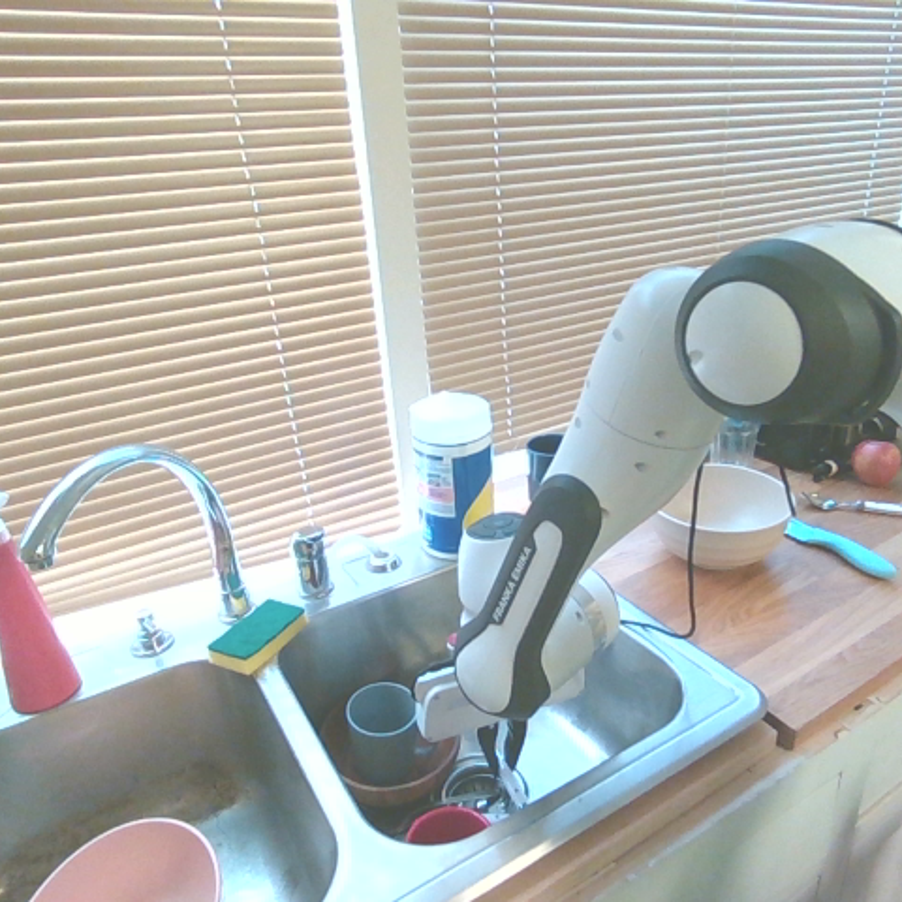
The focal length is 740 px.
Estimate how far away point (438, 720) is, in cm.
81.2
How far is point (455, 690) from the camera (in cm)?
80.4
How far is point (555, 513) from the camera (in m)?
0.575
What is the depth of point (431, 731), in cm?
81.4
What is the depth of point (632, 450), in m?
0.555
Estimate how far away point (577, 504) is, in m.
0.564
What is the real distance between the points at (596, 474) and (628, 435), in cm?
4.0
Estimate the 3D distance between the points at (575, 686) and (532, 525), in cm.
35.8
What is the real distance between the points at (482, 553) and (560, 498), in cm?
18.7
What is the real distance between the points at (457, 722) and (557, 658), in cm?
22.6
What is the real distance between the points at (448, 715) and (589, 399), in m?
0.423
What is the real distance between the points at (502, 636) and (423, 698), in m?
0.216
